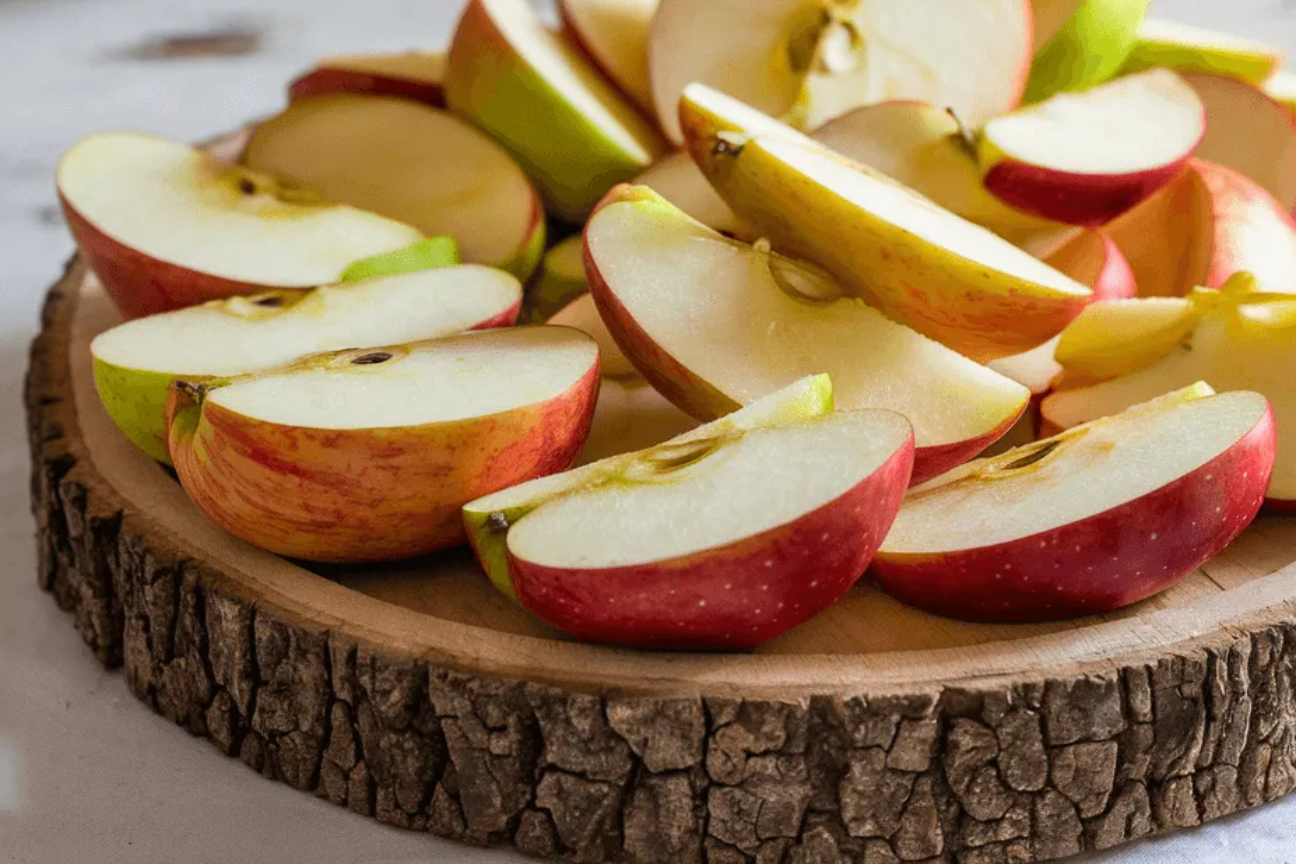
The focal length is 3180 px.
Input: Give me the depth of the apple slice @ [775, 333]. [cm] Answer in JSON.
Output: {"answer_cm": 50}
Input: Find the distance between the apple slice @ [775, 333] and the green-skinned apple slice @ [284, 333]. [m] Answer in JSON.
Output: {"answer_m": 0.08}
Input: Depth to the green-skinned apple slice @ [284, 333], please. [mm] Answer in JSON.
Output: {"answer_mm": 508}
